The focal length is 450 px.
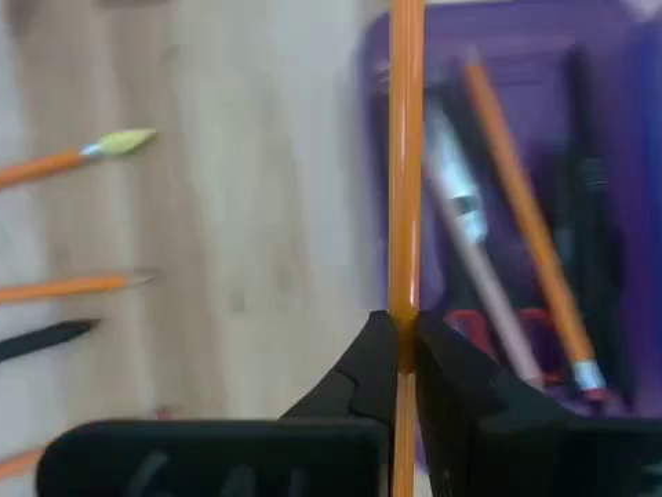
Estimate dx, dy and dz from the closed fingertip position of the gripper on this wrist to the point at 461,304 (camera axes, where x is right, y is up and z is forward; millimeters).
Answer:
(50, -9, 118)

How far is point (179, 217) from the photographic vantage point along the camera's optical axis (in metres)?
0.234

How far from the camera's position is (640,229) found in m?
0.217

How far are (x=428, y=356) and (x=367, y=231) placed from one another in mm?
158

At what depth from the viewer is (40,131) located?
23.3 centimetres

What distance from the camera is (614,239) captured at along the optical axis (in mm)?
226

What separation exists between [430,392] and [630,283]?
0.668ft

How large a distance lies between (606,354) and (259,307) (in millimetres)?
179

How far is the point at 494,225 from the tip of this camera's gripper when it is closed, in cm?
14.1

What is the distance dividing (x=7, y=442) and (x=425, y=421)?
0.800ft

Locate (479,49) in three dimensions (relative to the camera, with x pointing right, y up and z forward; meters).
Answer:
(0.077, 0.104, 0.229)

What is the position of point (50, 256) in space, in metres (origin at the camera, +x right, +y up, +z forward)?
(-0.141, -0.004, 0.233)

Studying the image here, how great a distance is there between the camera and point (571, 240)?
0.220m

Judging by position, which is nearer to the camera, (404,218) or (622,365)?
(404,218)

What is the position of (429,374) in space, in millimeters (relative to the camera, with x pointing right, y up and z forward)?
(17, -22, 77)

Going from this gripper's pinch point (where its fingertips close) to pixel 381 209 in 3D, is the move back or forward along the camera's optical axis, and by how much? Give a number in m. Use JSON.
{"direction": "forward", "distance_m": 0.127}

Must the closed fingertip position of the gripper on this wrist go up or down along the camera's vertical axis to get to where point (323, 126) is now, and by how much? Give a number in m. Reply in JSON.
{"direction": "up", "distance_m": 0.082}

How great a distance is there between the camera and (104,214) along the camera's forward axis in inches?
9.19

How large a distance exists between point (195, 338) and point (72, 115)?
12.8 cm

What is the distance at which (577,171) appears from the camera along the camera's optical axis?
0.728 feet

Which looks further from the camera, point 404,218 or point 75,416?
point 75,416

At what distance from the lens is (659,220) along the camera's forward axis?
207mm

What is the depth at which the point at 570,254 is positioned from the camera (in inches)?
8.64

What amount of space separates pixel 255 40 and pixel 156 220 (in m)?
0.105

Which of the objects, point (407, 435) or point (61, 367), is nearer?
point (407, 435)

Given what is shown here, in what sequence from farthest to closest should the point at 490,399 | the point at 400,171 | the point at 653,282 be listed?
the point at 653,282, the point at 400,171, the point at 490,399

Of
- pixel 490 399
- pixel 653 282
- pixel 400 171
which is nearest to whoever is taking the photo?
pixel 490 399
